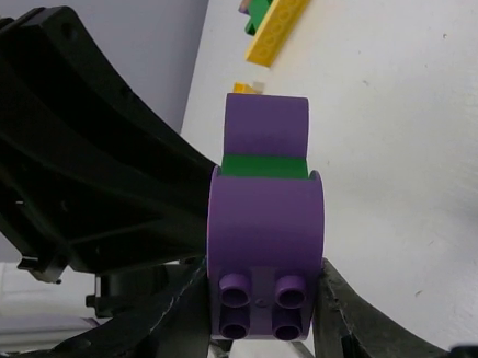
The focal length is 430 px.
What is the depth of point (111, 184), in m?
0.168
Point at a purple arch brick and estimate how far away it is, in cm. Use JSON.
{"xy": [264, 125], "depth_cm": 14.9}
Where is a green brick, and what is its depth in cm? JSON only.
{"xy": [235, 165], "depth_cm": 13.3}
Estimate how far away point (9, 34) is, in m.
0.163
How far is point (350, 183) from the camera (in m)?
0.366
